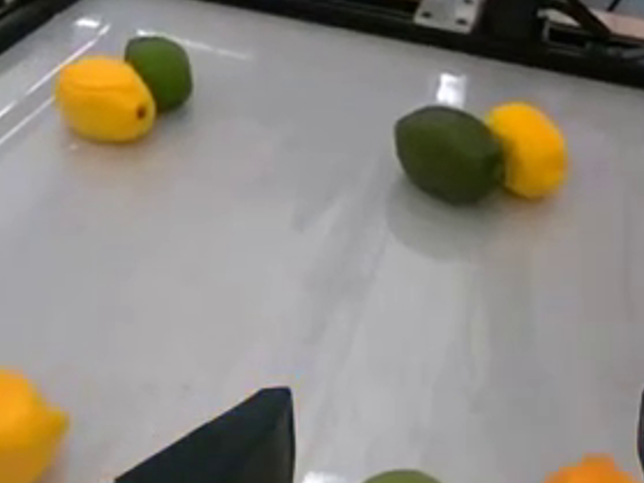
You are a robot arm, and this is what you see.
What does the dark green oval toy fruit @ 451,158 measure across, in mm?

63 millimeters

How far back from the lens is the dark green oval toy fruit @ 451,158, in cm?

44.6 centimeters

